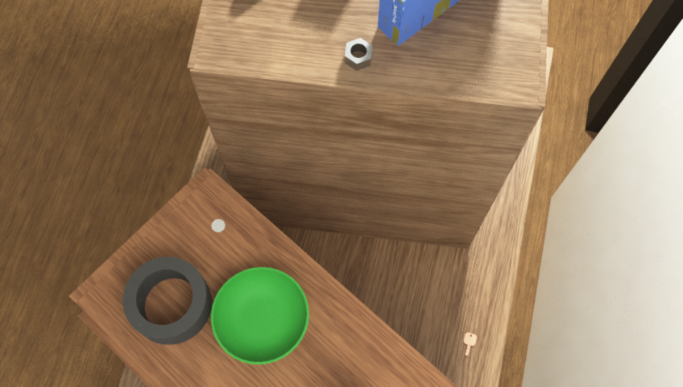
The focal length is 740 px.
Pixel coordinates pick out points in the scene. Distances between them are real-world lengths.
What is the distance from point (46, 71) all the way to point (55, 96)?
0.105 metres

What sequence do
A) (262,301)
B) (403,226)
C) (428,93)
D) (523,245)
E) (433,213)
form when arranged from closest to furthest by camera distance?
(428,93)
(262,301)
(433,213)
(403,226)
(523,245)

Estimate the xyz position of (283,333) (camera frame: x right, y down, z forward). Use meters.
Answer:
(-0.080, 0.193, 1.021)

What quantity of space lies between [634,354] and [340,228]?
0.566 metres

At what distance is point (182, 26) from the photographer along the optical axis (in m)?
2.566

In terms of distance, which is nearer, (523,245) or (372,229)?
(372,229)

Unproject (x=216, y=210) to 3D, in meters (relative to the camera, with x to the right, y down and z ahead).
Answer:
(-0.184, 0.024, 1.091)

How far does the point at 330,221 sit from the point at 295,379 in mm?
431

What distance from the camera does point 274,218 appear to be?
4.616 ft

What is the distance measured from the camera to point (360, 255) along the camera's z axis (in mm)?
1429

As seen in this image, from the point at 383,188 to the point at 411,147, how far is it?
0.167m

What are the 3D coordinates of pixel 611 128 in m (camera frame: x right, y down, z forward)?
(0.649, -0.156, 1.779)

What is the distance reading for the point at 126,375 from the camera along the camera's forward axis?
134.8 centimetres

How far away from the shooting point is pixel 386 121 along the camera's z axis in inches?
38.45

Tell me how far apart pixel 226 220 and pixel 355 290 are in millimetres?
400

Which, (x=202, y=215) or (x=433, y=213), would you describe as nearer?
(x=202, y=215)

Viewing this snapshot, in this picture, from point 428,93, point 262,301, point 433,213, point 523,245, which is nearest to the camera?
point 428,93

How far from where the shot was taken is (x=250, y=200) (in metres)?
1.330

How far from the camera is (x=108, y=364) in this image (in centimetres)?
215.0

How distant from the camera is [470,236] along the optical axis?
53.72 inches

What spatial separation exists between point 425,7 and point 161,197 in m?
1.606

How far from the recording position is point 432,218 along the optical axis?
129.8 cm
